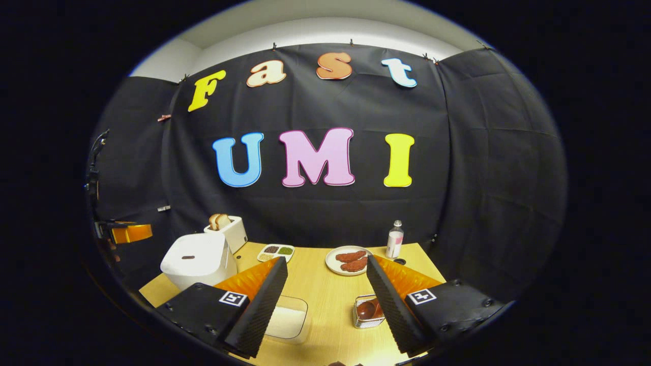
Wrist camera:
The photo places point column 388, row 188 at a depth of 30.9 inches.
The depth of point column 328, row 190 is 31.3 inches.
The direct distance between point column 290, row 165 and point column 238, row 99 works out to 21.2 inches.
